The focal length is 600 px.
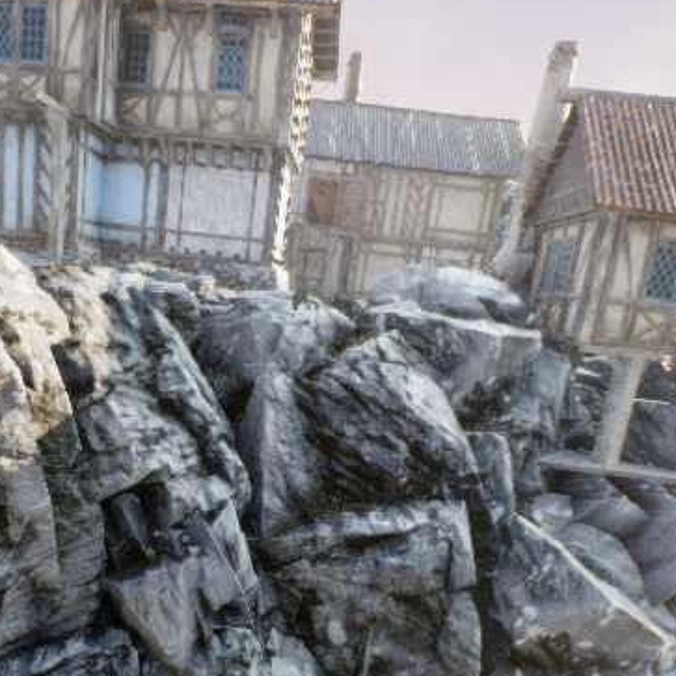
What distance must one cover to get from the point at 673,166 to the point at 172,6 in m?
12.6

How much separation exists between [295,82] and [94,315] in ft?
33.4

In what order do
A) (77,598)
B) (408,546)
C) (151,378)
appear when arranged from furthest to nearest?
(408,546), (151,378), (77,598)

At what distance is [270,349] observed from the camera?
10.3 meters

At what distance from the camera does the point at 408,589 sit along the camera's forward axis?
9.71 m

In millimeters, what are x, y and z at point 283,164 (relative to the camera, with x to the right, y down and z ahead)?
(-1580, -4591, 16935)

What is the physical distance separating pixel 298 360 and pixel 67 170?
347 inches

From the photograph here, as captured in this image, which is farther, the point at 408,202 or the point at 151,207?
the point at 408,202

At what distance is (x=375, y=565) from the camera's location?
9515 mm

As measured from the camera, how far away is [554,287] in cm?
1722

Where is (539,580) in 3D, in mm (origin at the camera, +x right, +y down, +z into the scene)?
(3945, 4859, 11940)

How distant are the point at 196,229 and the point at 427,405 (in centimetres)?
859

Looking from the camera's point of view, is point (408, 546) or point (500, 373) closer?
point (408, 546)

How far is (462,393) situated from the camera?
13.5 meters

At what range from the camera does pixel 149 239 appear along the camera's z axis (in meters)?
16.7

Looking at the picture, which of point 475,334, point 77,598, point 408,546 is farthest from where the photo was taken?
point 475,334

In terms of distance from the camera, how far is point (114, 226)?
16606mm

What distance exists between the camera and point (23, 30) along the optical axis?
1464 cm

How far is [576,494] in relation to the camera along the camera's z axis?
638 inches

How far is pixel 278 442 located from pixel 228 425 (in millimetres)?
886

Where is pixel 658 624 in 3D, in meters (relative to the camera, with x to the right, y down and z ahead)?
(7.53, 6.89, 14.51)

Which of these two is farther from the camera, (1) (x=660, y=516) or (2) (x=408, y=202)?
(2) (x=408, y=202)

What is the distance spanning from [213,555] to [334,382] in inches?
165
